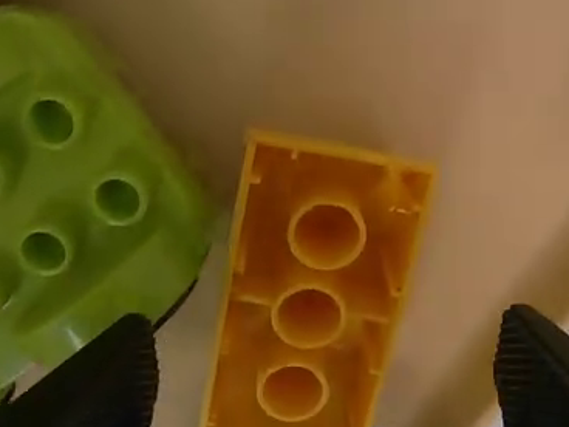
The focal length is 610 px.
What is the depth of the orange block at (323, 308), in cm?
10.8
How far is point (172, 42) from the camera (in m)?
0.117
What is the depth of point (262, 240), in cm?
10.8
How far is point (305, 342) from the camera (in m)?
0.108
